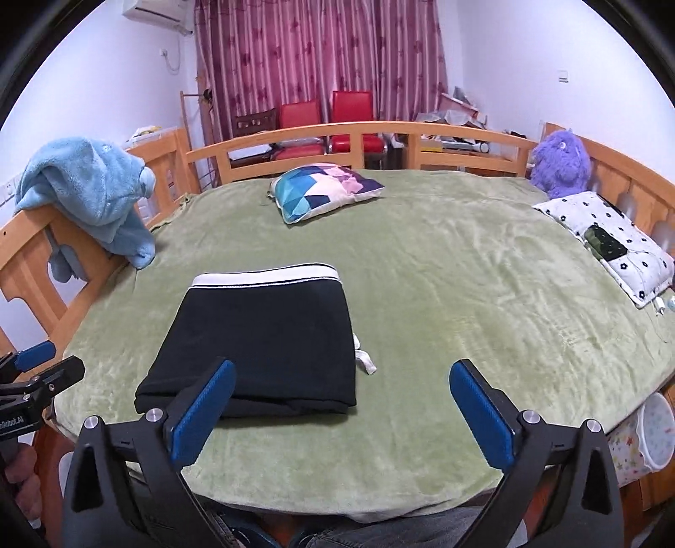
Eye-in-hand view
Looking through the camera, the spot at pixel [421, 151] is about 1.09 m away.
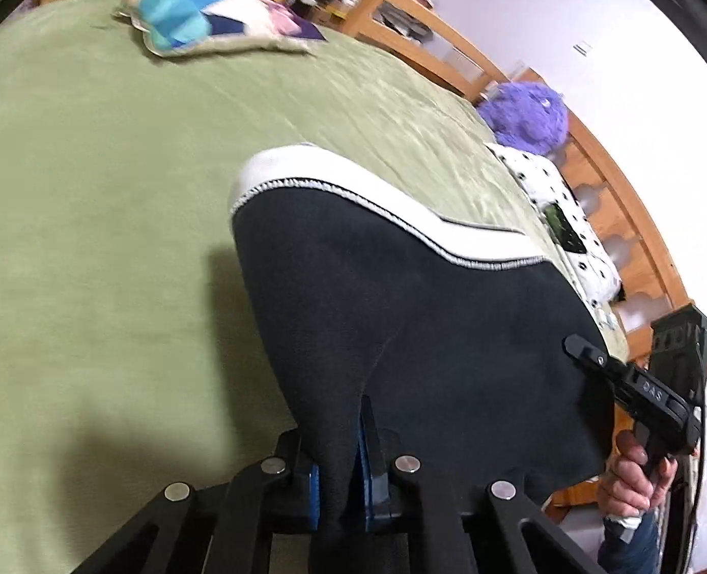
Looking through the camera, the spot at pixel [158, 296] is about 0.17 m away.
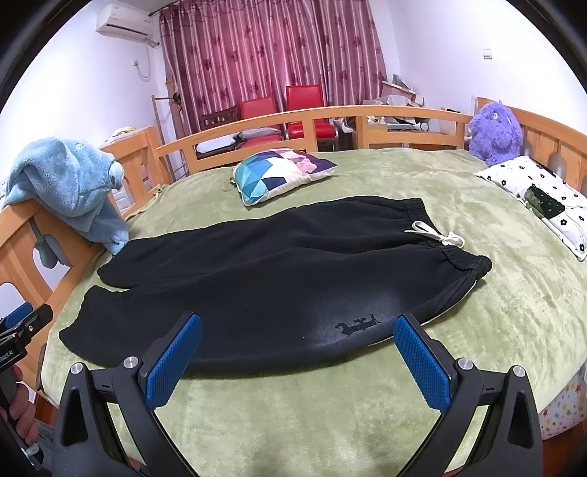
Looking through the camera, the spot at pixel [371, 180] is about 0.77 m away.
